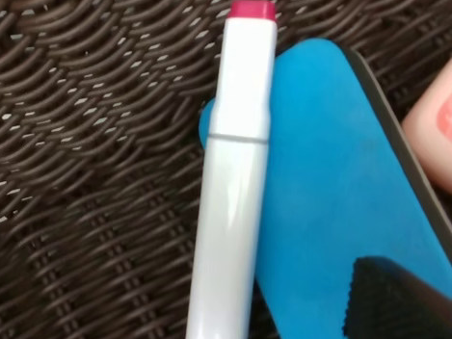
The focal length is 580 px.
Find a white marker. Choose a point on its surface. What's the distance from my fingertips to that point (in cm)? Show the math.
Where the fingertips would meet: pixel (165, 278), depth ≈ 12.4 cm
White marker: pixel (235, 193), depth ≈ 14.8 cm
Forward = object depth − fingertip depth = 14.8 − 12.4 = 2.4 cm
Right of the fingertips ≈ 1.8 cm
Down from the fingertips ≈ -1.6 cm
Straight-line distance = √(forward² + right² + down²) = √(2.4² + 1.8² + (-1.6)²) = 3.4 cm
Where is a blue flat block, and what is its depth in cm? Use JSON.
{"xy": [327, 193], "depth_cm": 14.8}
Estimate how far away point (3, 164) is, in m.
0.18
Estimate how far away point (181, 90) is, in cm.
18.4
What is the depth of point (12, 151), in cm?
18.1
